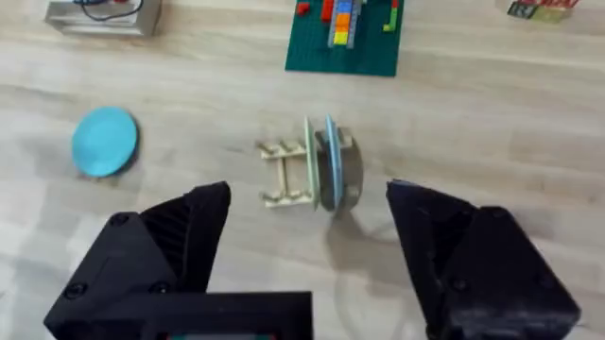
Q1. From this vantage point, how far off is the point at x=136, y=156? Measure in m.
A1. It's roughly 0.536 metres from the lens.

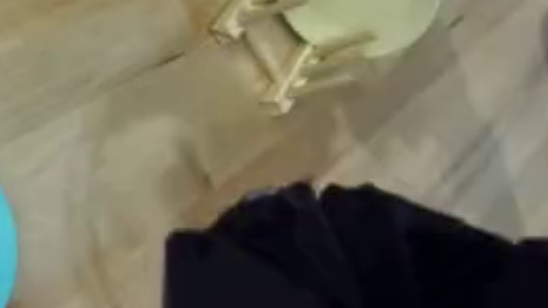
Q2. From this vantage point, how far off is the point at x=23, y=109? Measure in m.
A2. It's roughly 0.398 metres from the lens.

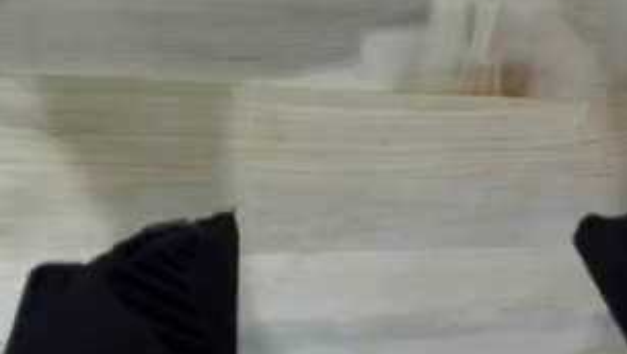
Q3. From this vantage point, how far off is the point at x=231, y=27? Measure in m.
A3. It's roughly 0.308 metres from the lens.

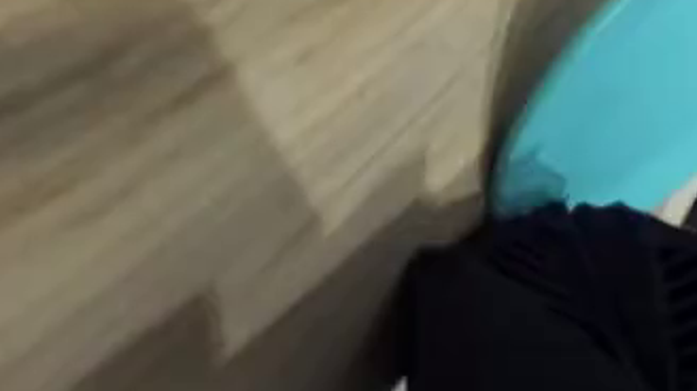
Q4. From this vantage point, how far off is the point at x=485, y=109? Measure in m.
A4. It's roughly 0.160 metres from the lens.

